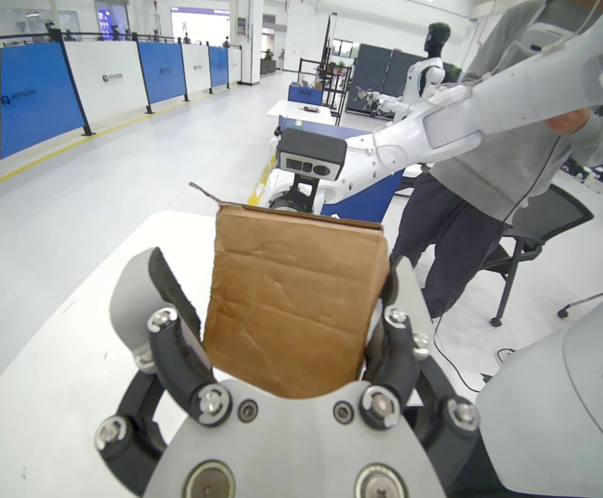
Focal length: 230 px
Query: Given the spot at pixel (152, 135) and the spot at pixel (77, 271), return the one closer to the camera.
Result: The spot at pixel (77, 271) is closer.
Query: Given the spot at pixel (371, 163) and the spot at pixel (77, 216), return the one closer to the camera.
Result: The spot at pixel (371, 163) is closer.
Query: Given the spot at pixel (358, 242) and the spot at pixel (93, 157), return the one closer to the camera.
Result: The spot at pixel (358, 242) is closer.
